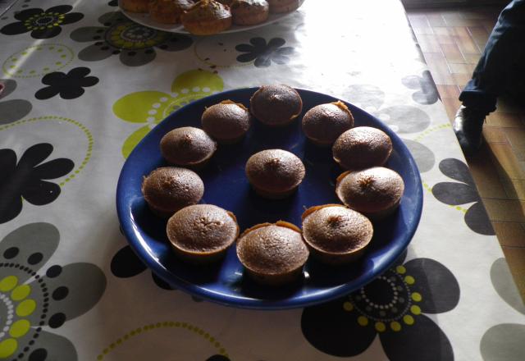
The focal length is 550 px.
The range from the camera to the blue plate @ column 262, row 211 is 62.5 centimeters.
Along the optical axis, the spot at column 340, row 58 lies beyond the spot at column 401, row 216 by 25.1 centimeters.
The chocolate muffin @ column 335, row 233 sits 56.0 centimeters from the camera.
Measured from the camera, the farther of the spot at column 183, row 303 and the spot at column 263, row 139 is the spot at column 263, row 139.
